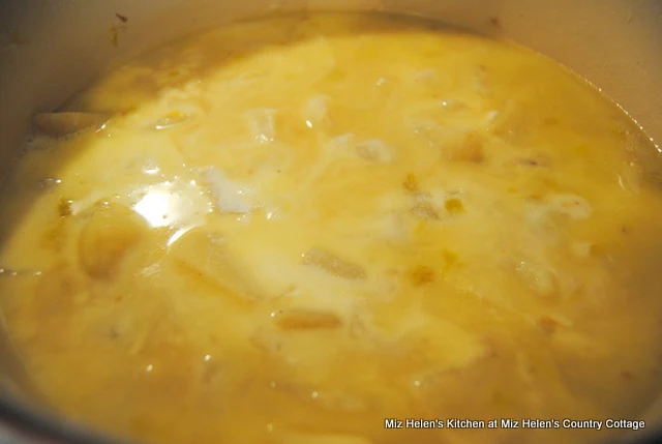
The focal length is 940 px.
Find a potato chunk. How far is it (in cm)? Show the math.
Location: (210, 263)
Edges: (179, 238), (253, 296)
Size in the image = sqrt((253 - 179)^2 + (296 - 238)^2) = 94 px
Real size ≈ 3.4 cm
Distance = focal length * real size / size in the image = 940 * 3.4 / 94 = 34.0 cm
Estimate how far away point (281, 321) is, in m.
0.32
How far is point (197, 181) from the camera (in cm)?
36.7
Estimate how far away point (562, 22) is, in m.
0.43
